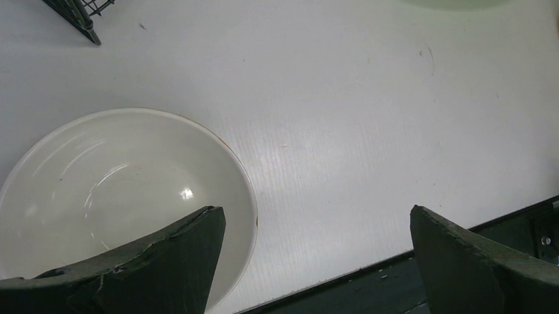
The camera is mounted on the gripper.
Input: What's the along-axis gap between the gripper tips and the white bowl at (132, 166)? (Unit: centimeters) Just the number.
Output: 9.5
Input: How far apart sideways are the gripper tips and the white bowl at (132, 166), and in what direction? (Unit: centimeters) Just the number. Use signs: + is right.
Output: -15.7
